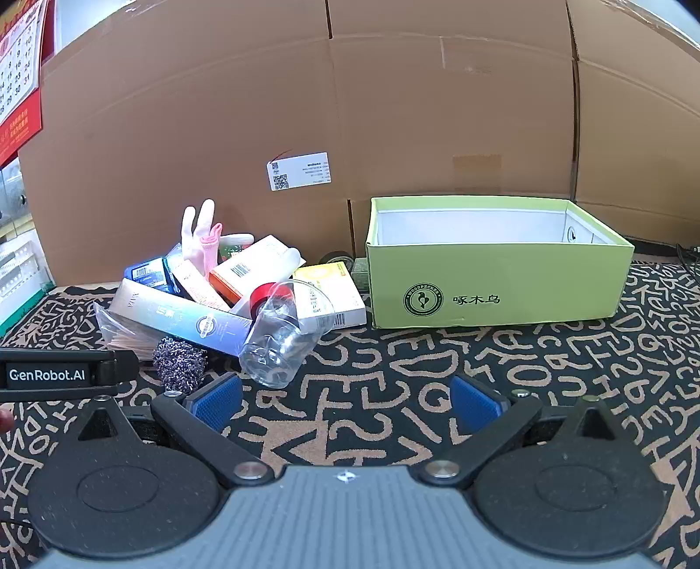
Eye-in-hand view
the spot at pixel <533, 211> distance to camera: 0.374 m
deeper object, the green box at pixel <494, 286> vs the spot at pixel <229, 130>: The spot at pixel <229, 130>
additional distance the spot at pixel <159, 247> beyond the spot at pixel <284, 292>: 0.134 m
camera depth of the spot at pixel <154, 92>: 0.325 m
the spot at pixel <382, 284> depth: 0.280 m
